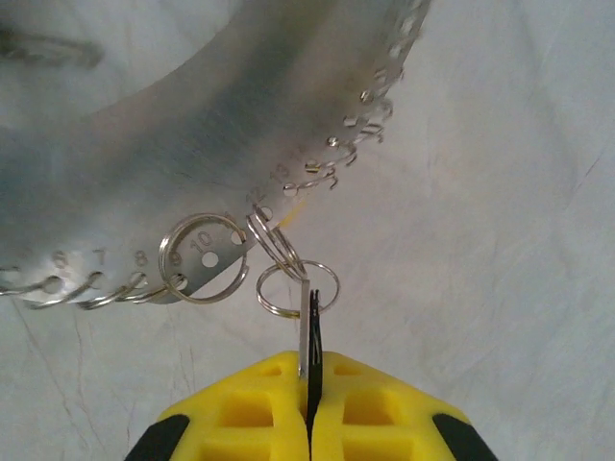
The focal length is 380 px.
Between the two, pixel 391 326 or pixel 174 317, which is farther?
pixel 391 326

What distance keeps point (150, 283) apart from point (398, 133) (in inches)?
4.76

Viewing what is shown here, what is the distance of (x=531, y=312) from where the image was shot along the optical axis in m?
0.23

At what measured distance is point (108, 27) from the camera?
12.2 cm

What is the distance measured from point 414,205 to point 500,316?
10.0cm

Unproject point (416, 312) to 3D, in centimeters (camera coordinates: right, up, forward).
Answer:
(6.0, -4.3, 20.0)

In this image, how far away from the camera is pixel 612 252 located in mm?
246

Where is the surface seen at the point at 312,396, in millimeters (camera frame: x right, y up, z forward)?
(2, -30, 69)

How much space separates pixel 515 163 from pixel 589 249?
93mm

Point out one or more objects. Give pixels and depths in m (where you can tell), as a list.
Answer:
- hook (332, 177): 0.159 m
- key (305, 331)

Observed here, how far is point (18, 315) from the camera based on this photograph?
0.14 m

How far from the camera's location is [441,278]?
20.0 cm

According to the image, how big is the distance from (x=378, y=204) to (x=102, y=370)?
136 millimetres

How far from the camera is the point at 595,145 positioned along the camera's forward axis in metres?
0.21

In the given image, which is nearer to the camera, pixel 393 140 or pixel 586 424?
pixel 393 140

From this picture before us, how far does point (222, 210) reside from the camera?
0.14m

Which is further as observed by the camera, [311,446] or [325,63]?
[325,63]

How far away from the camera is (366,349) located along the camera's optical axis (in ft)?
0.64
